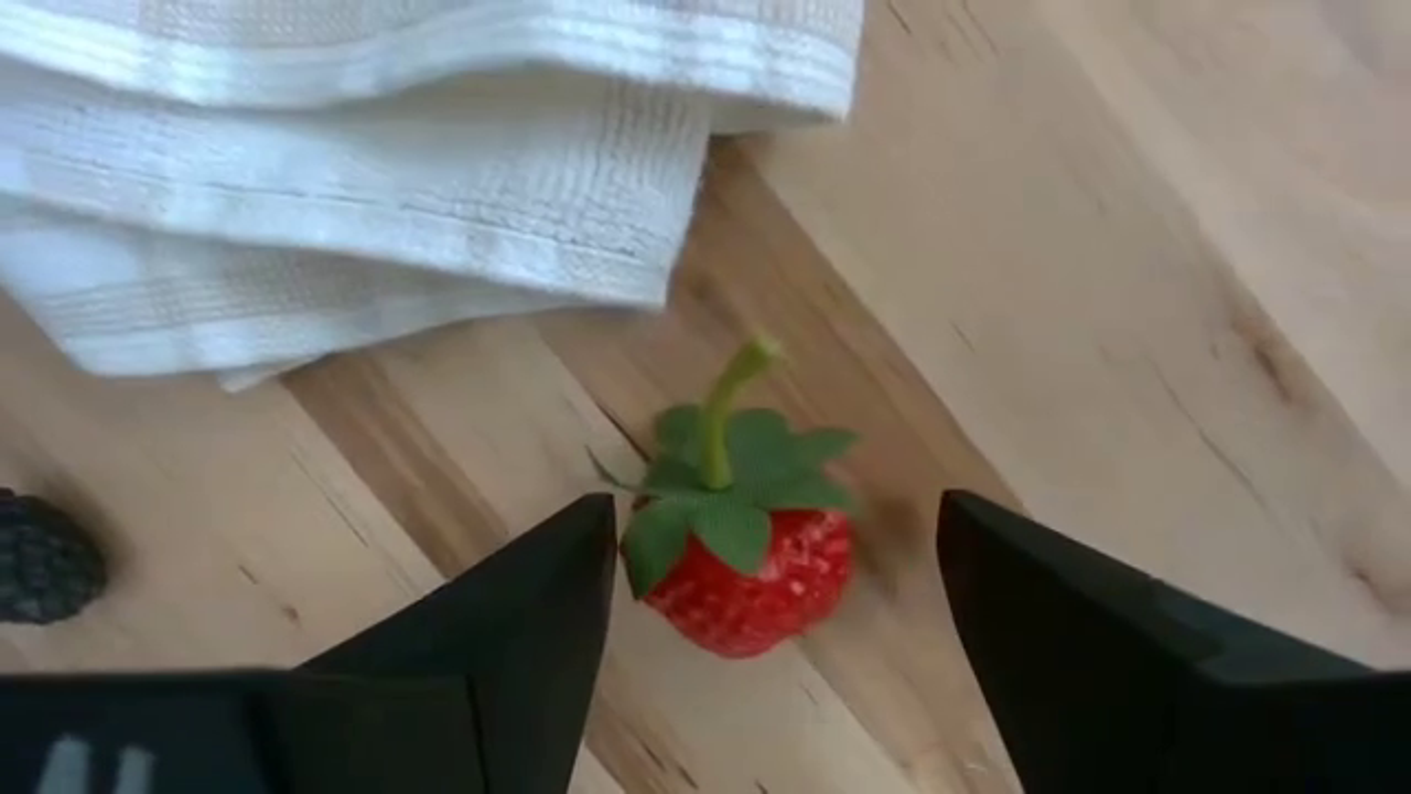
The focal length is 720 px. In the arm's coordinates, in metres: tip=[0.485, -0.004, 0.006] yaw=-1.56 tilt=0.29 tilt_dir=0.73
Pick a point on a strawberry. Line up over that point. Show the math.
Strawberry: pixel (741, 561)
Going straight down, the gripper lands at: (788, 517)
Offset right in the image ≈ -0.004 m
Offset up in the image ≈ 0.000 m
Image right, in the arm's axes = (cos(yaw), sin(yaw)) = (cos(-1.56), sin(-1.56)) = (0.011, -1.000)
Image up, in the arm's axes = (-sin(yaw), cos(yaw)) = (1.000, 0.011)
Move = offset right × image right + offset up × image up = -0.004 × (0.011, -1.000) + 0.000 × (1.000, 0.011) = (0.000, 0.004) m
Target = tip + move = (0.485, -0.004) + (0.000, 0.004) = (0.485, 0.000) m
Length of the move = √(0.000² + 0.004²) = 0.004 m
Lined up to begin with (within 0.02 m)? 0.004 < 0.02, so yes
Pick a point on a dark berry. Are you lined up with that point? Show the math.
Dark berry: pixel (45, 559)
Going straight down, the gripper lands at: (788, 517)
Offset right in the image ≈ -0.132 m
Offset up in the image ≈ -0.014 m
Image right, in the arm's axes = (cos(yaw), sin(yaw)) = (cos(-1.56), sin(-1.56)) = (0.011, -1.000)
Image up, in the arm's axes = (-sin(yaw), cos(yaw)) = (1.000, 0.011)
Move = offset right × image right + offset up × image up = -0.132 × (0.011, -1.000) + (-0.014) × (1.000, 0.011) = (-0.015, 0.132) m
Target = tip + move = (0.485, -0.004) + (-0.015, 0.132) = (0.470, 0.128) m
Length of the move = √((-0.015)² + 0.132²) = 0.133 m
Lined up (within 0.02 m)? 0.133 ≥ 0.02, so no
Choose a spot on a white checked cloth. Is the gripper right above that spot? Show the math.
White checked cloth: pixel (419, 153)
Going straight down, the gripper lands at: (788, 517)
Offset right in the image ≈ -0.042 m
Offset up in the image ≈ 0.050 m
Image right, in the arm's axes = (cos(yaw), sin(yaw)) = (cos(-1.56), sin(-1.56)) = (0.011, -1.000)
Image up, in the arm's axes = (-sin(yaw), cos(yaw)) = (1.000, 0.011)
Move = offset right × image right + offset up × image up = -0.042 × (0.011, -1.000) + 0.050 × (1.000, 0.011) = (0.050, 0.043) m
Target = tip + move = (0.485, -0.004) + (0.050, 0.043) = (0.535, 0.039) m
Length of the move = √(0.050² + 0.043²) = 0.066 m
Lined up (within 0.02 m)? 0.066 ≥ 0.02, so no
